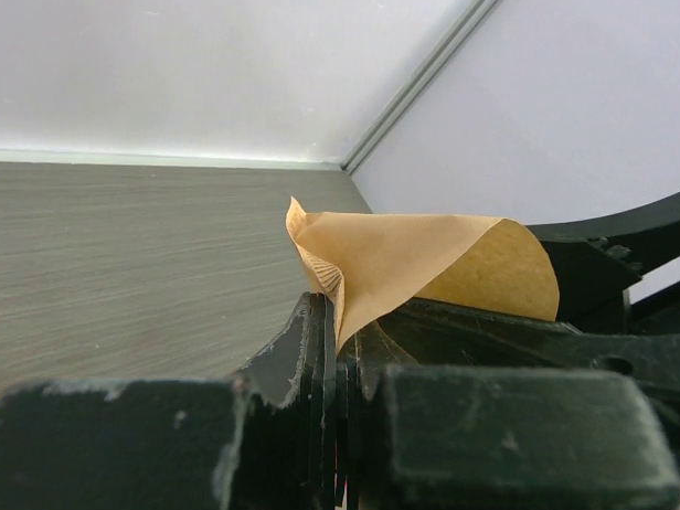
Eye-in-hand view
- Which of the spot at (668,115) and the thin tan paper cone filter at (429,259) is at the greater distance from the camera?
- Probably the spot at (668,115).
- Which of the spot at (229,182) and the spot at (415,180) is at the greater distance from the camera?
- Probably the spot at (415,180).
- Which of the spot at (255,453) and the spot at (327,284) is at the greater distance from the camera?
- Probably the spot at (327,284).
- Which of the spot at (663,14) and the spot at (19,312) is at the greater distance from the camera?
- Probably the spot at (663,14).
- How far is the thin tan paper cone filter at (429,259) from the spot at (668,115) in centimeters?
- Roughly 66.3 cm.
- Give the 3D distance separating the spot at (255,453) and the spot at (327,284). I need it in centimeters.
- My estimate is 9.8 cm.
